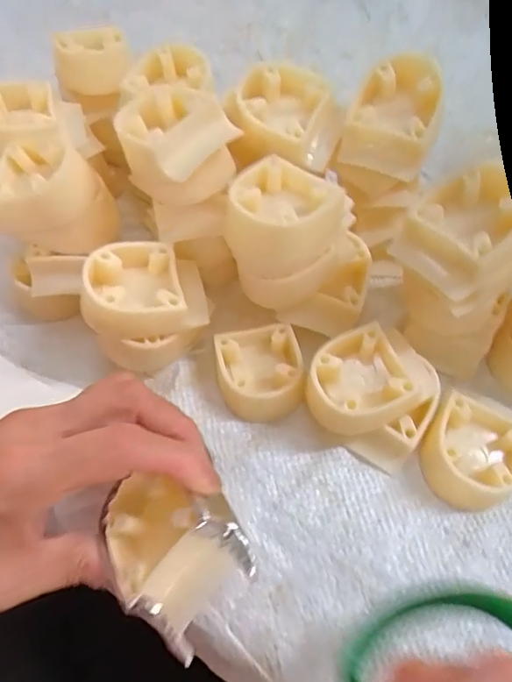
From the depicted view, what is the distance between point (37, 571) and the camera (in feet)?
0.610

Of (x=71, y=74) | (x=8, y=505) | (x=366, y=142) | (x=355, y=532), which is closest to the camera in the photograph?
(x=8, y=505)

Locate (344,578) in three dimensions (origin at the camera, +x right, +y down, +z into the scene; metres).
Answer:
(0.042, 0.112, 0.233)

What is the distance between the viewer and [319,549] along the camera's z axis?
0.782ft

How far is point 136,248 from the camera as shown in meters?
0.259

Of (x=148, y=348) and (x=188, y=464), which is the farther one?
(x=148, y=348)

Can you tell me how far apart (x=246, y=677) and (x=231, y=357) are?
0.153m

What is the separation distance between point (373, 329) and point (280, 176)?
3.60 inches

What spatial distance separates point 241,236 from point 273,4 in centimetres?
40.8

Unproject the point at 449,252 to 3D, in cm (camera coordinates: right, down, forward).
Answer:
(8.9, -4.1, 22.6)

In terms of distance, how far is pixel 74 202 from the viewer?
25.6 centimetres

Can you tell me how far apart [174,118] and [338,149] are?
9.4cm

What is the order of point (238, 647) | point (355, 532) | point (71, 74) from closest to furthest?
point (238, 647), point (355, 532), point (71, 74)

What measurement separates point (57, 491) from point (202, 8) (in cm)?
52.4

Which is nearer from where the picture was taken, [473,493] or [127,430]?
[127,430]

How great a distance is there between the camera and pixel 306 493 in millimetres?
251

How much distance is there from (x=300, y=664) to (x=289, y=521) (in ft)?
0.194

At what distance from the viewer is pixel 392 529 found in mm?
242

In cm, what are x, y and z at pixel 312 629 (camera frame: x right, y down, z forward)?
(2.5, 12.9, 22.0)

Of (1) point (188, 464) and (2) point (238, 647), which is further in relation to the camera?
(2) point (238, 647)

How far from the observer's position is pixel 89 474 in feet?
0.570

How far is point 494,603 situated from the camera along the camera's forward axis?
0.566ft

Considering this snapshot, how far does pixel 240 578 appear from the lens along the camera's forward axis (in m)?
0.228
